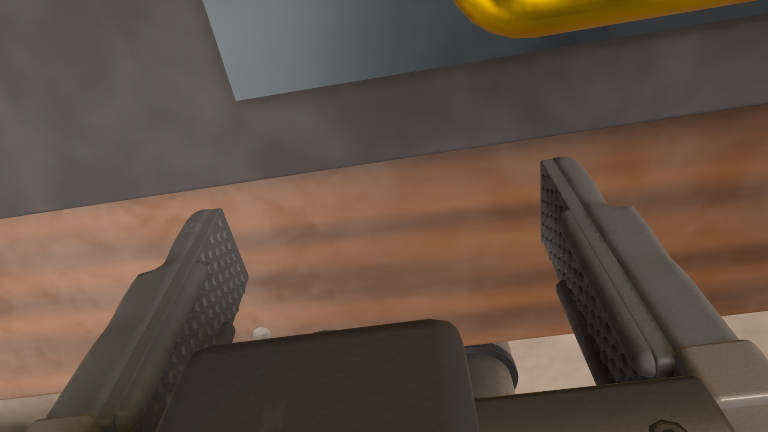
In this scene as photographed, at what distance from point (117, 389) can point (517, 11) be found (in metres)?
0.116

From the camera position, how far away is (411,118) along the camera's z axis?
0.866ft

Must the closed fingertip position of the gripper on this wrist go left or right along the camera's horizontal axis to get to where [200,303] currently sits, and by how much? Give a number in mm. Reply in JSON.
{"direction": "left", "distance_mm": 47}

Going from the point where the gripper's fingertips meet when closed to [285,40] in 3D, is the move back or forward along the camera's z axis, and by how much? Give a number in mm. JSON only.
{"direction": "forward", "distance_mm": 75}

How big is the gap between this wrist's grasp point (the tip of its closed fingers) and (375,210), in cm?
15.7

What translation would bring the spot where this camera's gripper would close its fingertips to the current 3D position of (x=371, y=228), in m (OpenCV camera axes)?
(-0.008, 0.006, 0.164)

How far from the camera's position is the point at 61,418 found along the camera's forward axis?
3.62 inches

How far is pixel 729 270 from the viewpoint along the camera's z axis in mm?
340

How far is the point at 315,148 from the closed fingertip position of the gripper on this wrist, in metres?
0.126

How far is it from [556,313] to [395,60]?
0.722 feet

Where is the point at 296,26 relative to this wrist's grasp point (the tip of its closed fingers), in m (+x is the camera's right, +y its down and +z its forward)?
(-0.040, -0.087, 0.072)

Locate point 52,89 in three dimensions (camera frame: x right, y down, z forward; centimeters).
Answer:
(-16.6, -6.3, 25.6)

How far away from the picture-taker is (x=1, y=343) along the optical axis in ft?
1.235

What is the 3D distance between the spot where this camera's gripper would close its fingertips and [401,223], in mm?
162

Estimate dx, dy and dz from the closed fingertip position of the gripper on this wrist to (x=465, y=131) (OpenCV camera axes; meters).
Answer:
(0.043, -0.046, 0.110)

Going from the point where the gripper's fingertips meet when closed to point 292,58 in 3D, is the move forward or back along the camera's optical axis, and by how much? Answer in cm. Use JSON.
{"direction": "forward", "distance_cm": 8.0}

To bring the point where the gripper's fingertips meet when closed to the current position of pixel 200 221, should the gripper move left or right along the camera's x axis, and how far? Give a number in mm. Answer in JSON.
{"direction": "left", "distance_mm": 53}

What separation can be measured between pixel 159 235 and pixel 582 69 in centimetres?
26.5

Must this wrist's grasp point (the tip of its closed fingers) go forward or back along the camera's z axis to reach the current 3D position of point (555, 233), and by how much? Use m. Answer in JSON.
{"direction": "back", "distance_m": 0.020}

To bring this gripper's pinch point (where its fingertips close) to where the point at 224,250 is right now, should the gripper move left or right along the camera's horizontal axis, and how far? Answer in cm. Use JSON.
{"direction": "left", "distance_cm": 4.7}
